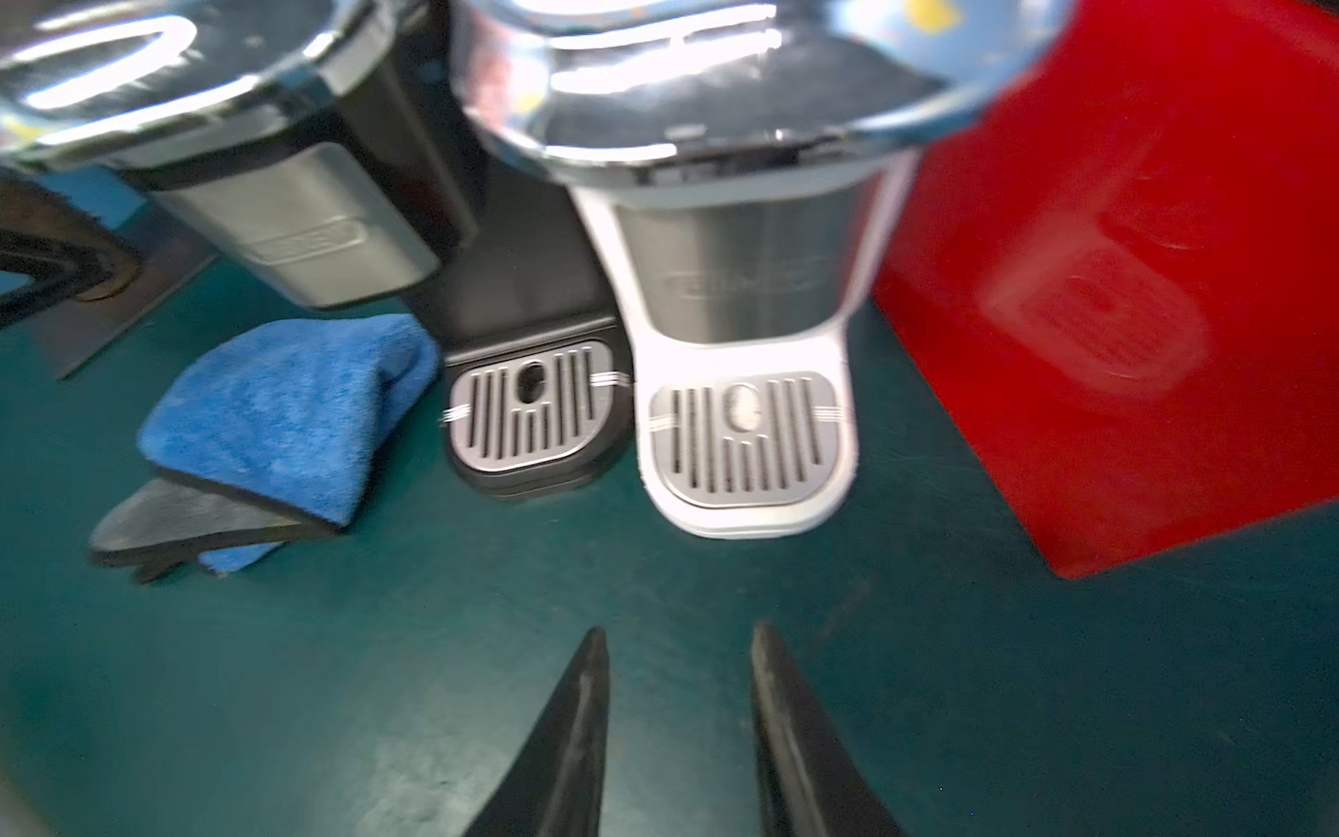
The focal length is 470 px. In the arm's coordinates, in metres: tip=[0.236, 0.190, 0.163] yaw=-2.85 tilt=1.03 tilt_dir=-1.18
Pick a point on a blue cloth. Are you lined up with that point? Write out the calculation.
Blue cloth: pixel (276, 416)
Going straight down, the gripper lands at: (717, 699)
Error right in the picture ≈ -0.248 m
Error up in the picture ≈ 0.130 m
Picture right, in the arm's axes = (cos(yaw), sin(yaw)) = (cos(-2.85), sin(-2.85)) = (-0.958, -0.287)
Picture up, in the arm's axes = (-sin(yaw), cos(yaw)) = (0.287, -0.958)
Move = error right × picture right + error up × picture up = -0.248 × (-0.958, -0.287) + 0.130 × (0.287, -0.958) = (0.275, -0.053) m
Goal = tip + move = (0.236, 0.190) + (0.275, -0.053) = (0.511, 0.137) m
Distance to move = √(0.275² + (-0.053)²) = 0.280 m
Lined up (within 0.02 m)? 0.280 ≥ 0.02, so no
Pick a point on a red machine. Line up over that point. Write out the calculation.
Red machine: pixel (1109, 289)
Going straight down, the gripper lands at: (717, 699)
Error right in the picture ≈ 0.146 m
Error up in the picture ≈ 0.110 m
Picture right, in the arm's axes = (cos(yaw), sin(yaw)) = (cos(-2.85), sin(-2.85)) = (-0.958, -0.287)
Picture up, in the arm's axes = (-sin(yaw), cos(yaw)) = (0.287, -0.958)
Move = error right × picture right + error up × picture up = 0.146 × (-0.958, -0.287) + 0.110 × (0.287, -0.958) = (-0.108, -0.147) m
Goal = tip + move = (0.236, 0.190) + (-0.108, -0.147) = (0.128, 0.043) m
Distance to move = √((-0.108)² + (-0.147)²) = 0.182 m
Already lined up (within 0.02 m)? 0.182 ≥ 0.02, so no
